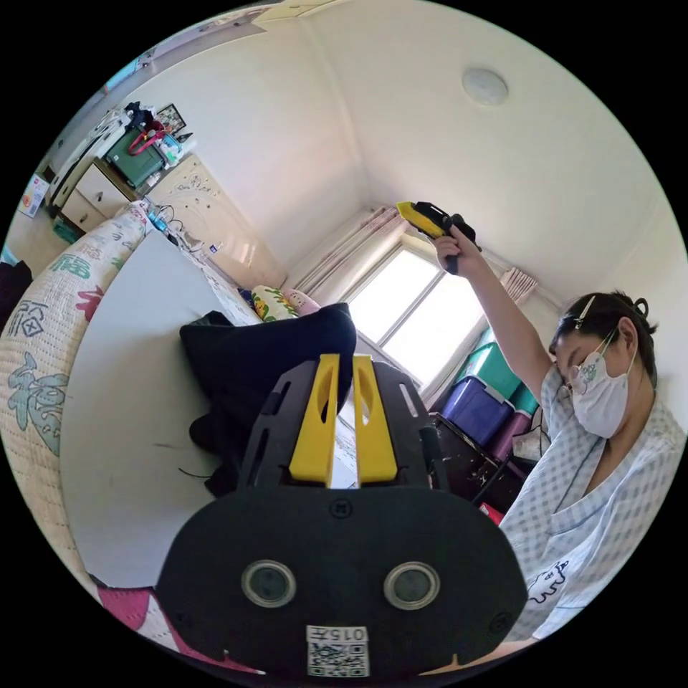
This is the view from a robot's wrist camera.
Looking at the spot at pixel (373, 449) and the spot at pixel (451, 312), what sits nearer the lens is the spot at pixel (373, 449).
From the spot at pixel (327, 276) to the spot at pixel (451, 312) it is 1.56m.
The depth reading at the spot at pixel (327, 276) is 2.39m.
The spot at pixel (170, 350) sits 0.24m from the camera.
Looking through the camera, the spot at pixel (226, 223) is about 1.58m away.
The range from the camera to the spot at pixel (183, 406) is 0.18m.
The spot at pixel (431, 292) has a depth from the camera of 2.34m.
